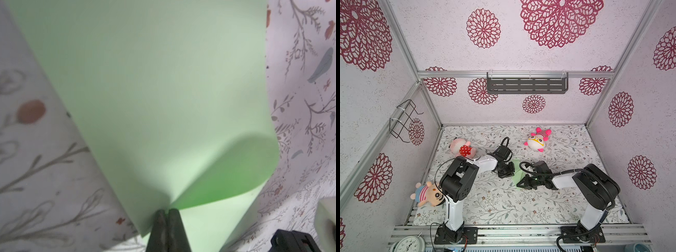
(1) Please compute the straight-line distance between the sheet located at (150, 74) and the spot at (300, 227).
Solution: Roughly 38.4 cm.
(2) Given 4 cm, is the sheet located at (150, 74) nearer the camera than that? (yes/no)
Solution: No.
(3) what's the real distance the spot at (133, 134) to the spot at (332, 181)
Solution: Roughly 39.8 cm.
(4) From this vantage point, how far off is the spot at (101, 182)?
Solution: Roughly 7.2 cm.
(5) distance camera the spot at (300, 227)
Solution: Roughly 30.5 cm.
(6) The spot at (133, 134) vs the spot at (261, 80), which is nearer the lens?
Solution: The spot at (133, 134).
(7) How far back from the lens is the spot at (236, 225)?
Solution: Roughly 15.3 cm.
